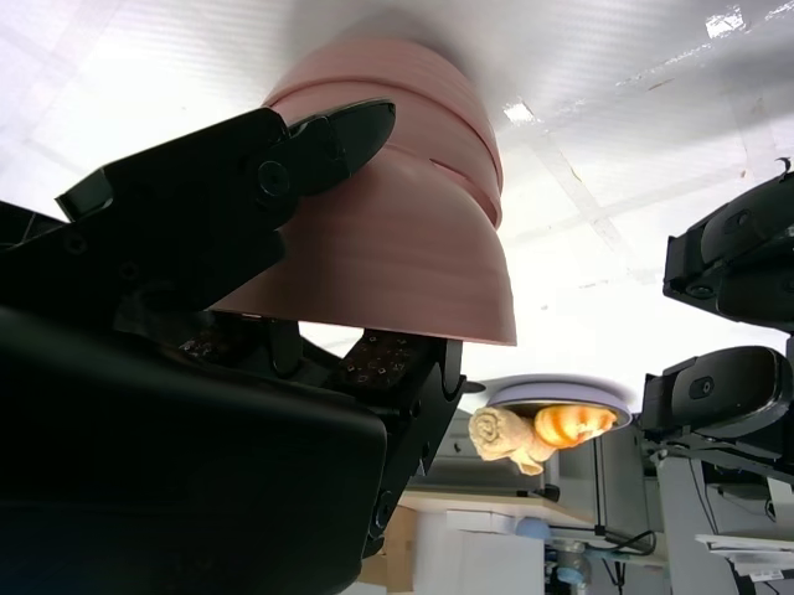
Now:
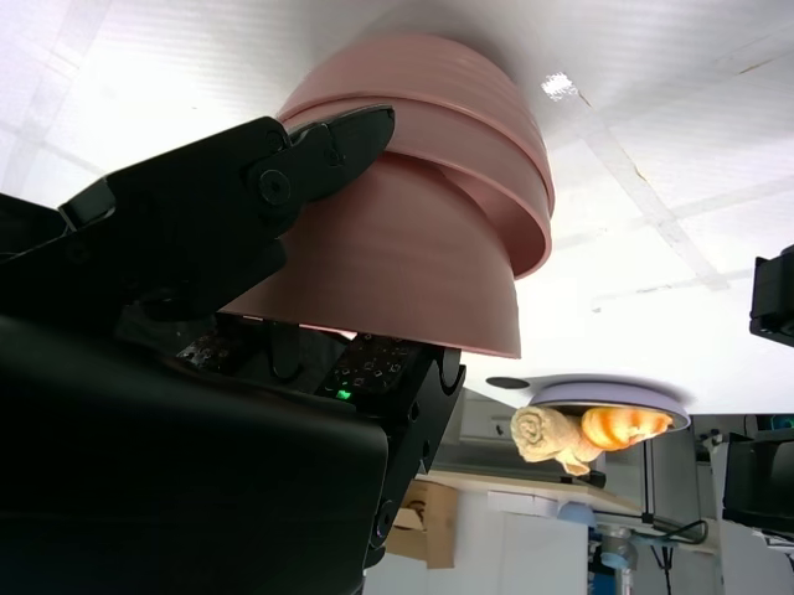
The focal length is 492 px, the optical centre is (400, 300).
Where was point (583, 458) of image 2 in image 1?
[537, 457]
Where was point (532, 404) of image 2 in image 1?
[489, 405]
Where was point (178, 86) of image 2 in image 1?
[170, 87]
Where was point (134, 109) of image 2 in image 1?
[124, 109]
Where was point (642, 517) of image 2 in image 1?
[594, 530]
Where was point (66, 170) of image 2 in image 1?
[46, 168]
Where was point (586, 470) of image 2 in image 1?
[539, 471]
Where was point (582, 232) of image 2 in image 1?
[529, 230]
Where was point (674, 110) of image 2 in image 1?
[600, 119]
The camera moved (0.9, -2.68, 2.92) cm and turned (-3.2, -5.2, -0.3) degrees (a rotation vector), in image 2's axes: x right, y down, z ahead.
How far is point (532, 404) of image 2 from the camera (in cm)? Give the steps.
Match in image 1: (489, 405)
Lens distortion: small
With the camera's turn undone = (489, 405) rotated by (3.2, 5.2, 0.3) degrees = (534, 379)
Parallax in y = 379 - 404 = -25 px
Pixels from centre = 379 - 300 = 79 px
Depth = (focal length × move down - pixels from centre × move ahead) / parallax = (492 × (-2.68) - 79 × 2.92) / (-25) = (-1318.56 - 230.68) / (-25) = -1549.24 / (-25) = 62.0 cm
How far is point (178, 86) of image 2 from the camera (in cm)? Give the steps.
Match in image 1: (170, 87)
Lens distortion: small
With the camera's turn undone = (170, 87) rotated by (3.2, 5.2, 0.3) degrees = (218, 61)
Parallax in x = 218 - 178 = 40 px
Pixels from centre = 218 - 400 = -182 px
Depth = (focal length × move right - pixels from centre × move ahead) / parallax = (492 × 0.9 - (-182) × 2.92) / 40 = (442.8 - (-531.44)) / 40 = 974.24 / 40 = 24.4 cm
